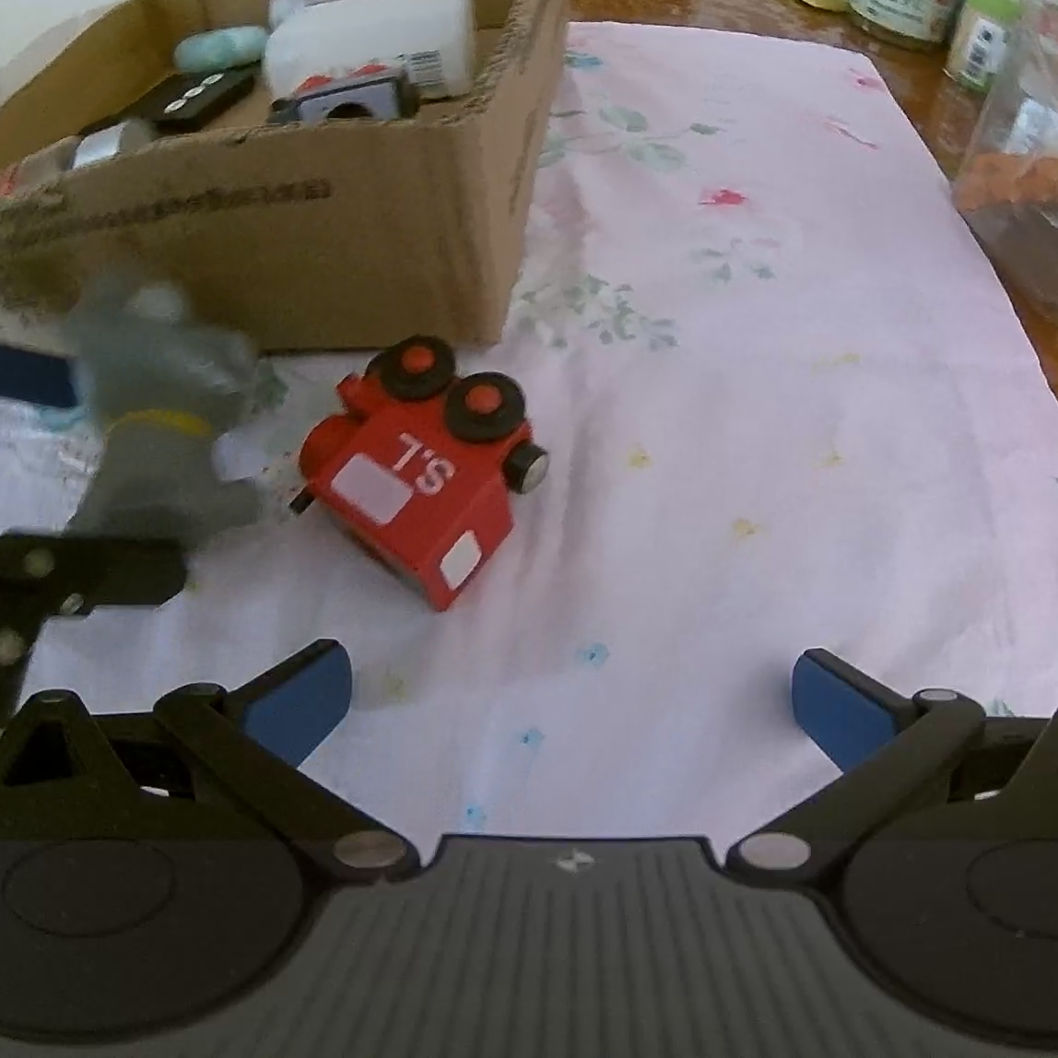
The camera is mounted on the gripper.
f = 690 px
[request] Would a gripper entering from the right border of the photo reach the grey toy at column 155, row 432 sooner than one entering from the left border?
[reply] No
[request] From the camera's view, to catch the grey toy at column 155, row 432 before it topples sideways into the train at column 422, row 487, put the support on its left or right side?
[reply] Right
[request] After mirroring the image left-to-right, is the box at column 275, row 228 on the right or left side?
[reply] Right
